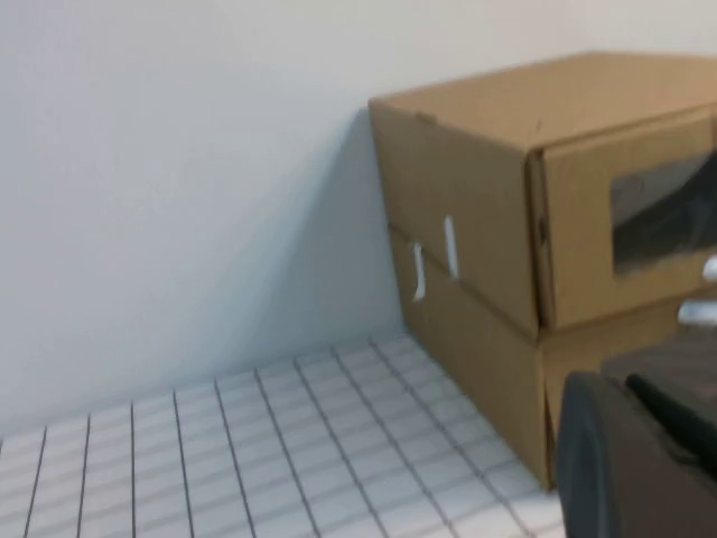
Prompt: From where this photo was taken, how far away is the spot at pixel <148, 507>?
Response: It's 0.615 m away.

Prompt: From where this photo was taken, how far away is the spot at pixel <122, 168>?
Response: It's 0.700 m away.

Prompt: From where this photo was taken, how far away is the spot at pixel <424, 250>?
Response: It's 0.690 m away.

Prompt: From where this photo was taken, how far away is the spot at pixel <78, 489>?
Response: It's 0.660 m away.

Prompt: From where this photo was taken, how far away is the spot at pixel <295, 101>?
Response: It's 0.723 m away.

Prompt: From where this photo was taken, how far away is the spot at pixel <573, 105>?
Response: It's 0.524 m away.

